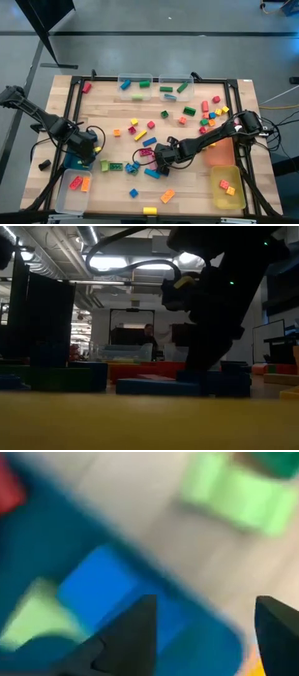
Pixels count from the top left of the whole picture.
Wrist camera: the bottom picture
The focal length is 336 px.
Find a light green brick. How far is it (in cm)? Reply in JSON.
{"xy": [240, 493], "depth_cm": 19.6}
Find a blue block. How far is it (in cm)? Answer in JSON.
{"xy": [96, 586], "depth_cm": 14.3}
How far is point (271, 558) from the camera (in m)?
0.23
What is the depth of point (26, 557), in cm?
18.3
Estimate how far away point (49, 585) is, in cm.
18.3
